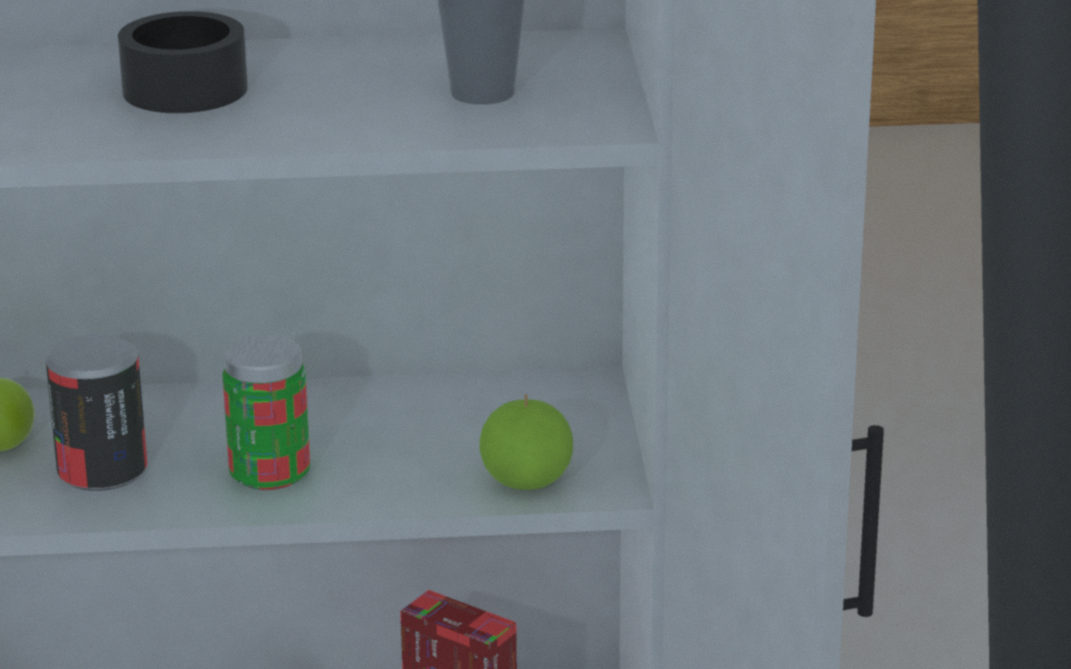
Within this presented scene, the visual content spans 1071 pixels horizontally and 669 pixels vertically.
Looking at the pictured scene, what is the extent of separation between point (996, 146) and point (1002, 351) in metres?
0.040

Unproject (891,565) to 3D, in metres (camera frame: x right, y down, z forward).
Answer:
(0.360, 0.234, 2.660)

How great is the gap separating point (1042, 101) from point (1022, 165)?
0.045 feet

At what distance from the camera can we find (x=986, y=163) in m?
0.480

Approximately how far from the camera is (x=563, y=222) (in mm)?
2263

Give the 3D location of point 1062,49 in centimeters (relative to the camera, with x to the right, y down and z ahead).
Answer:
(9.1, -4.9, 45.3)

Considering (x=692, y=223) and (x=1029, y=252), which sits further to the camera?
(x=692, y=223)

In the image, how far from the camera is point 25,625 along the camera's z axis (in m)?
2.407

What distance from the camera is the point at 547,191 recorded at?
2.249 meters

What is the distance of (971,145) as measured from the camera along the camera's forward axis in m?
3.638

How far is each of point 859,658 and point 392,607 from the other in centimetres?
45.4

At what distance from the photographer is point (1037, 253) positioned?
1.550 ft

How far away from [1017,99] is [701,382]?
1.509 metres

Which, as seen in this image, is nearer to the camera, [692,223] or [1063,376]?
[1063,376]

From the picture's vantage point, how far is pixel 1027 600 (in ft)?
1.657

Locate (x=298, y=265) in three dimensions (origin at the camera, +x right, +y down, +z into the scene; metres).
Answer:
(-0.204, -0.059, 2.264)

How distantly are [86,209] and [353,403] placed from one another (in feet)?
0.923

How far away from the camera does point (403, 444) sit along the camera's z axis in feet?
7.234

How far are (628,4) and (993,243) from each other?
1686 mm

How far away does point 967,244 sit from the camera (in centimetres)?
334.8
